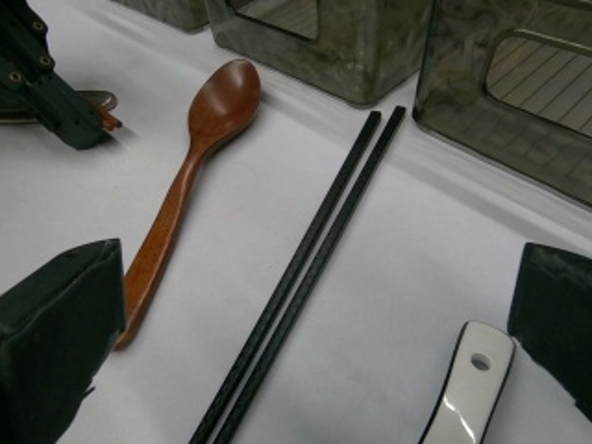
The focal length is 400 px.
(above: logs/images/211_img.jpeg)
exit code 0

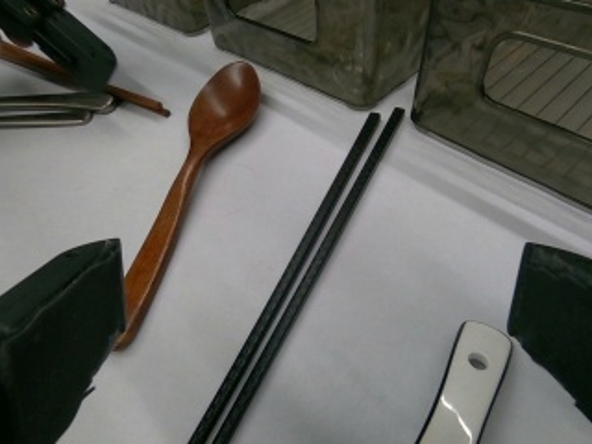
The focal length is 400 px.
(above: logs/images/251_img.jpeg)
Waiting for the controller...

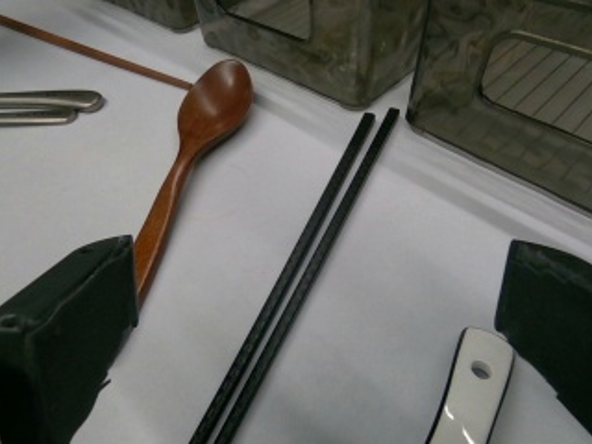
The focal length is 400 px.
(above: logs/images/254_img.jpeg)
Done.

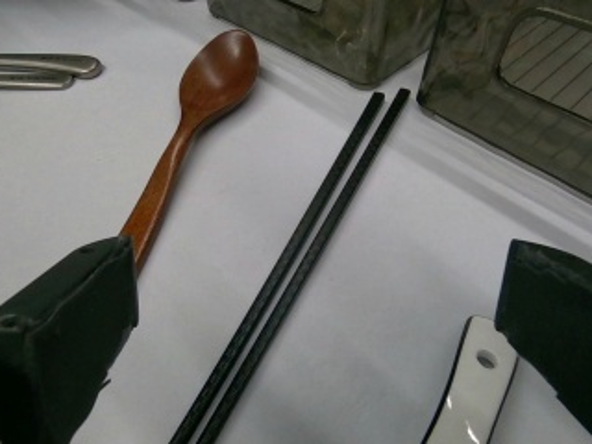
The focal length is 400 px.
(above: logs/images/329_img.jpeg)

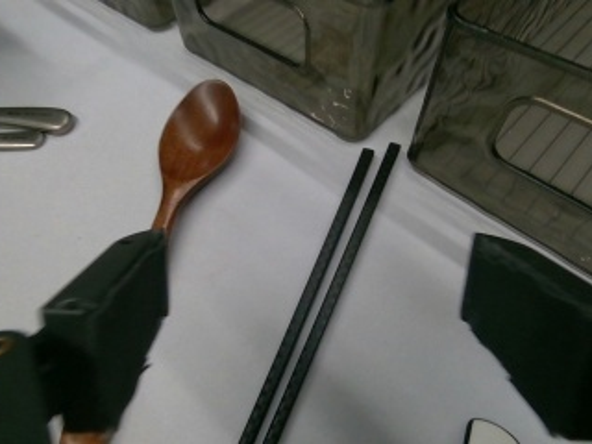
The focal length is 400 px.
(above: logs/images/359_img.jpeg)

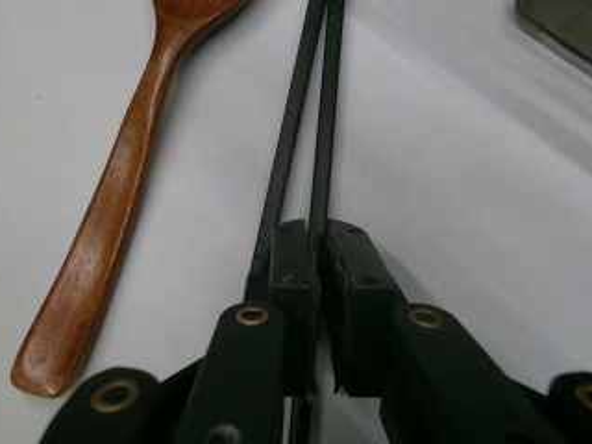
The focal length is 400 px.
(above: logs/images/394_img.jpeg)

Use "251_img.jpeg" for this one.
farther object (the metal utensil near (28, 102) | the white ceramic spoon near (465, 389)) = metal utensil
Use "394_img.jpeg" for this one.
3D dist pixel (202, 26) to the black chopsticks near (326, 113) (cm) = 5.0
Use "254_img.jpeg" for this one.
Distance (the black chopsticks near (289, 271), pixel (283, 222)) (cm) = 2.7
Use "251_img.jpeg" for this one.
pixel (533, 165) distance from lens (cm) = 18.6
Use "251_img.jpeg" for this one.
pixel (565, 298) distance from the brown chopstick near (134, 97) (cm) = 26.2
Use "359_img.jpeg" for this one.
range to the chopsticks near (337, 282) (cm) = 17.0
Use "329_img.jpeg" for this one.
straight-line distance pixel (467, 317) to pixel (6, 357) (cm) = 13.7
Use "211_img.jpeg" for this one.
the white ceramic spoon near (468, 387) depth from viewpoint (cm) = 12.8
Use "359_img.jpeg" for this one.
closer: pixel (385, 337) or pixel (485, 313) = pixel (485, 313)
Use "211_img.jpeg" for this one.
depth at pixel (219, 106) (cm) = 22.6
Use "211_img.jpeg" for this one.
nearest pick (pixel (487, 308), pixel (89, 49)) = pixel (487, 308)
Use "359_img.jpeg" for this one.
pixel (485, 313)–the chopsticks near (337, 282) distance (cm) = 8.6
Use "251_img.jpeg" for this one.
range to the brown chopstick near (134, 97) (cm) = 26.1
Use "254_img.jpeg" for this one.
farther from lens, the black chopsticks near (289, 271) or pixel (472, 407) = black chopsticks near (289, 271)
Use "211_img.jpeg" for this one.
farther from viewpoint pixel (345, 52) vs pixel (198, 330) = pixel (345, 52)
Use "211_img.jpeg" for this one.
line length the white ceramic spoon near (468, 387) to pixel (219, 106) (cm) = 18.2
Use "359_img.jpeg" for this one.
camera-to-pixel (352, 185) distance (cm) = 19.7
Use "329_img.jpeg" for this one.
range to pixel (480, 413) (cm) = 11.6
